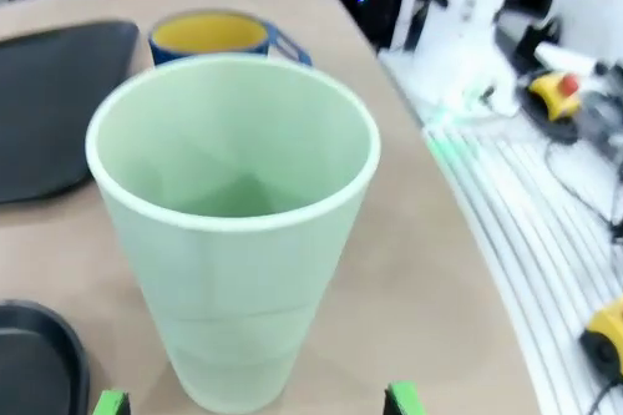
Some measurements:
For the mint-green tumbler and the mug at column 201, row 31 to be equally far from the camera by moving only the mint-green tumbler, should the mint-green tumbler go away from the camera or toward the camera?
Away from the camera

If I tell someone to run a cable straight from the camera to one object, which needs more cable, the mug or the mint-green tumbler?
The mug

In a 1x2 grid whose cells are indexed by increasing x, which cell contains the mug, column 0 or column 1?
Column 0

